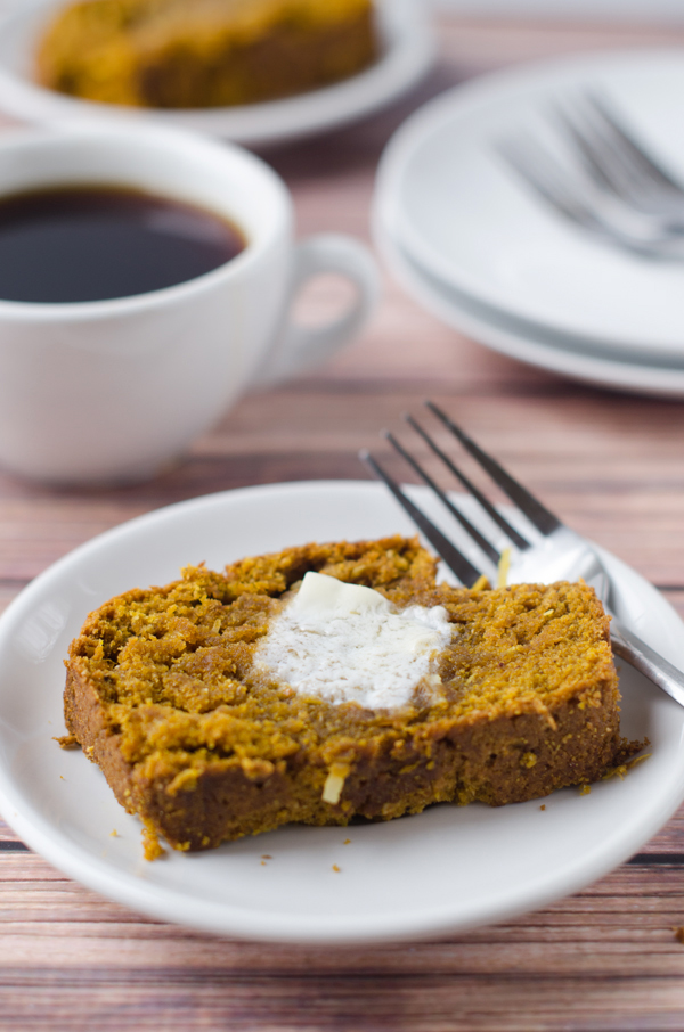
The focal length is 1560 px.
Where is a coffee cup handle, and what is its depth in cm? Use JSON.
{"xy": [336, 332], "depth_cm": 41.1}
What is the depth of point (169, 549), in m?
0.331
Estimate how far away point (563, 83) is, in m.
0.537
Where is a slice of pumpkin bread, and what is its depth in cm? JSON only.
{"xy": [316, 746], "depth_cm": 27.2}
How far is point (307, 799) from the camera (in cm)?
27.1
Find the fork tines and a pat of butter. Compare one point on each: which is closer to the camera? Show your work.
Fork tines: pixel (482, 501), depth ≈ 33.6 cm
Pat of butter: pixel (352, 644), depth ≈ 29.1 cm
Compare the depths: 29.1 < 33.6
Answer: pat of butter
